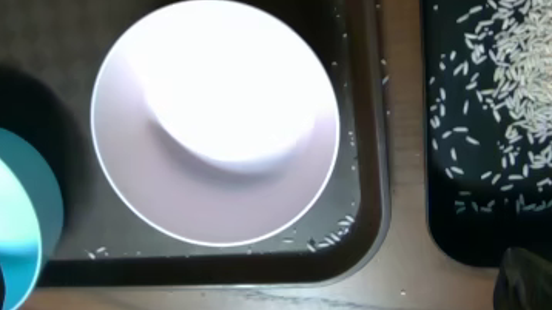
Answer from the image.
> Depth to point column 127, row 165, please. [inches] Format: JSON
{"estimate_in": 10.1}
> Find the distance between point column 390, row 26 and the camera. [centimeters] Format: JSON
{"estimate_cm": 25.6}
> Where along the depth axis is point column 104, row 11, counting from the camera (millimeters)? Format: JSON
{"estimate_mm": 269}
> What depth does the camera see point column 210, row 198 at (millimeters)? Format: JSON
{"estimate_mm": 277}
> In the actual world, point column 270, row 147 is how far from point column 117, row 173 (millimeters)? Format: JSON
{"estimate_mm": 82}
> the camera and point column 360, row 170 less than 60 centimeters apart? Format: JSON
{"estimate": true}
